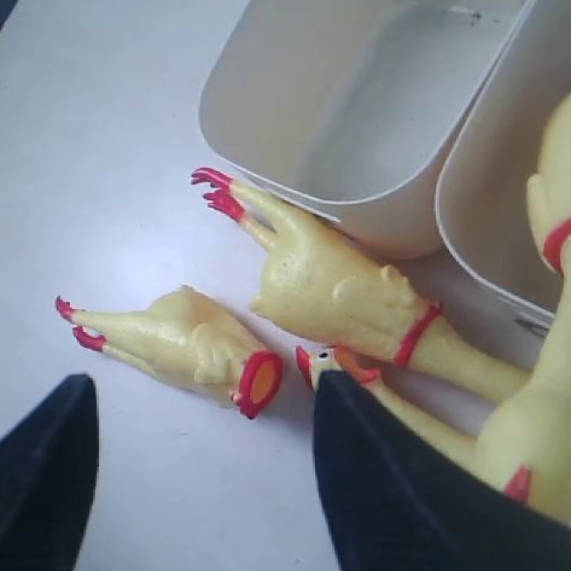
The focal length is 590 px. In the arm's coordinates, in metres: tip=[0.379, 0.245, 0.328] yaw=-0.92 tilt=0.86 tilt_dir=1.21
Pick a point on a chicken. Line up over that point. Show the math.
Chicken: at (187, 342)
Going straight down, the gripper lands at: (467, 457)
Gap right in the image ≈ -0.174 m
Gap up in the image ≈ 0.080 m
Image right, in the arm's axes = (cos(yaw), sin(yaw)) = (cos(-0.92), sin(-0.92)) = (0.606, -0.796)
Image up, in the arm's axes = (-sin(yaw), cos(yaw)) = (0.796, 0.606)
Move = gap right × image right + gap up × image up = -0.174 × (0.606, -0.796) + 0.080 × (0.796, 0.606) = (-0.042, 0.187) m
Target = tip + move = (0.379, 0.245) + (-0.042, 0.187) = (0.337, 0.432) m
Distance to move = √((-0.042)² + 0.187²) = 0.192 m
Lined up before the move (within 0.02 m)? 0.192 ≥ 0.02, so no
